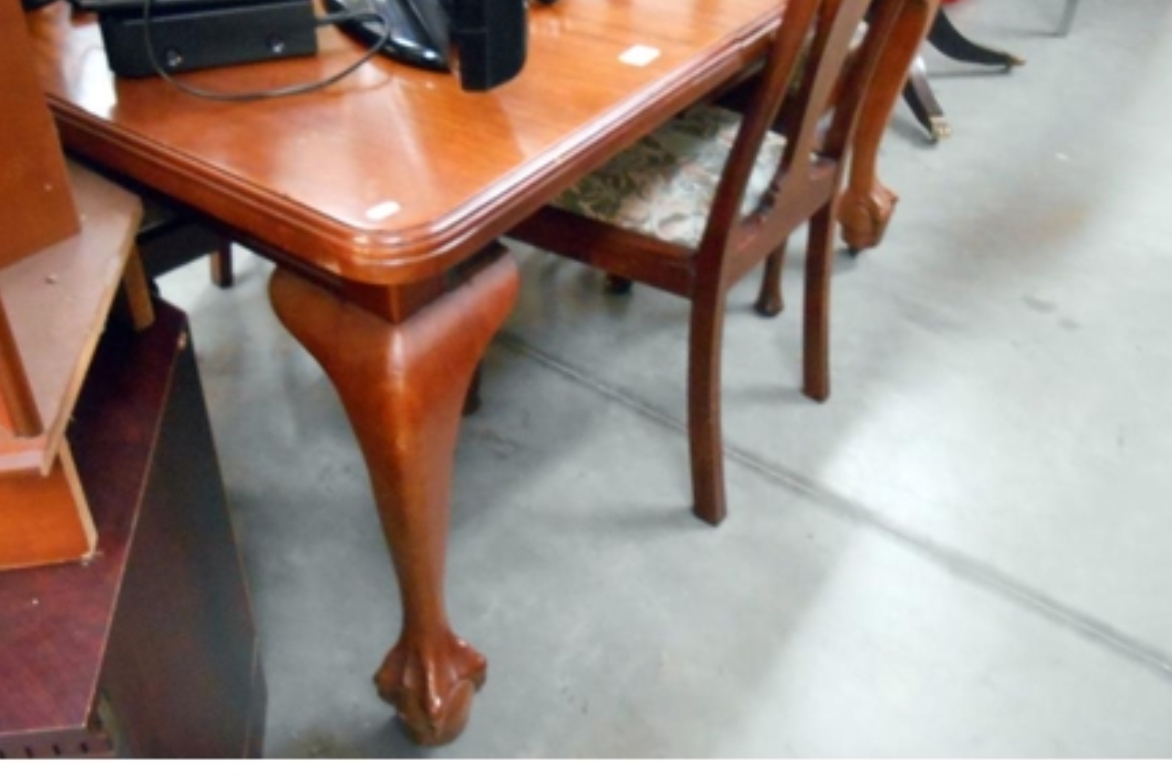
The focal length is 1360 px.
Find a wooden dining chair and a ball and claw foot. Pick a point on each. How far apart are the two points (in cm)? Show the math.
Wooden dining chair: at (793, 105), depth ≈ 180.9 cm
Ball and claw foot: at (433, 686), depth ≈ 161.9 cm
Gap in the image plane ≈ 85.2 cm
Depth gap = 180.9 − 161.9 = 19.0 cm
Straight-line distance = √(gap in the image plane² + depth gap²) = √(85.2² + 19.0²) = 87.3 cm
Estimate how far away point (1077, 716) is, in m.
1.774
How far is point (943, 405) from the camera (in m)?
2.295
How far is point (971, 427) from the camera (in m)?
2.244
